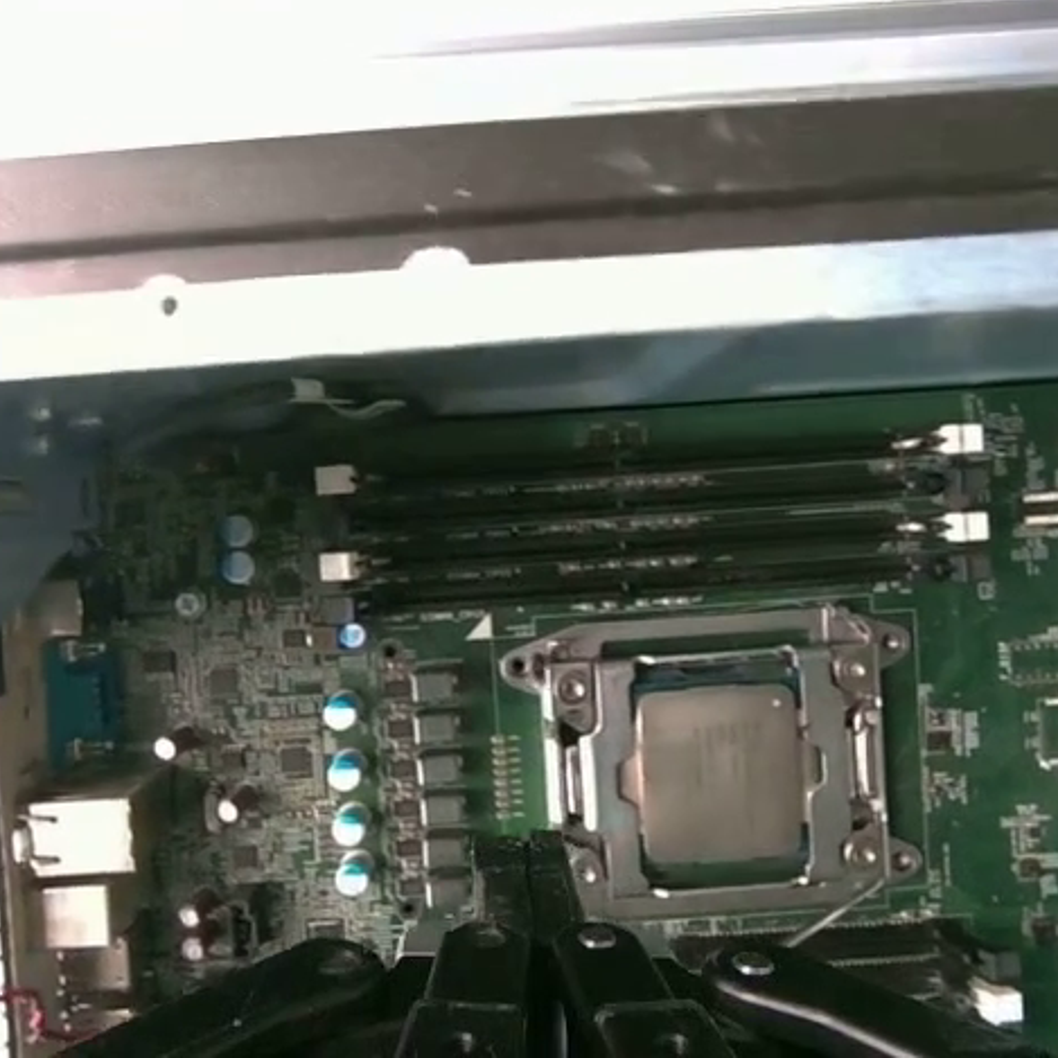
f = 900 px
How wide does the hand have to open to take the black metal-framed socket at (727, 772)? The black metal-framed socket at (727, 772) has a width of 81 millimetres.
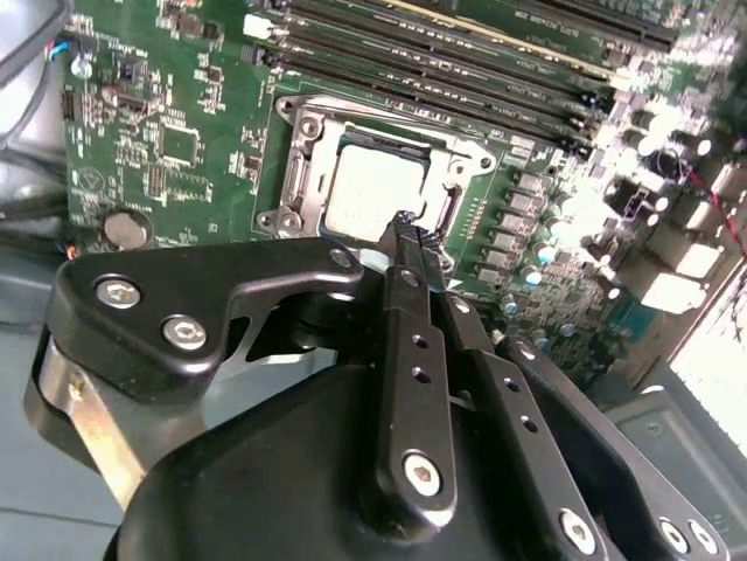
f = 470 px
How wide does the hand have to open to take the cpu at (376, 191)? The cpu at (376, 191) has a width of 42 millimetres.
